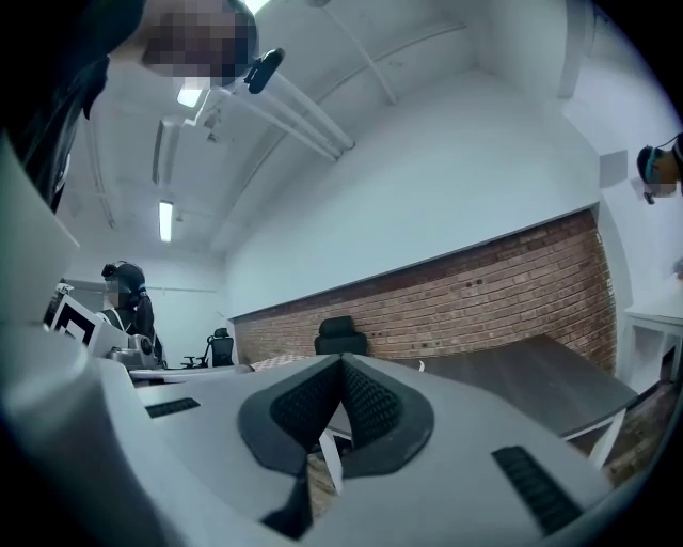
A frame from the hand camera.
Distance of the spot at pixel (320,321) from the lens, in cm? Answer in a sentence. In camera coordinates, the spot at pixel (320,321) has a depth of 156 cm.
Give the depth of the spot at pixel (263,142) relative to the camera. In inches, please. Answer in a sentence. From the viewpoint of this photo, the spot at pixel (263,142) is 57 in away.
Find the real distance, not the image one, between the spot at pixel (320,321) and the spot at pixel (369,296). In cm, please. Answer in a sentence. The 3D distance between the spot at pixel (320,321) and the spot at pixel (369,296) comes to 59 cm.
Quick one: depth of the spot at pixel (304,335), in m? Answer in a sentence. The spot at pixel (304,335) lies at roughly 1.68 m from the camera.
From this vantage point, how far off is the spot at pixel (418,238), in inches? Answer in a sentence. Along the camera's viewing axis, the spot at pixel (418,238) is 38 in out.
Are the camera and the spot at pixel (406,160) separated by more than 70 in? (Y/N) N
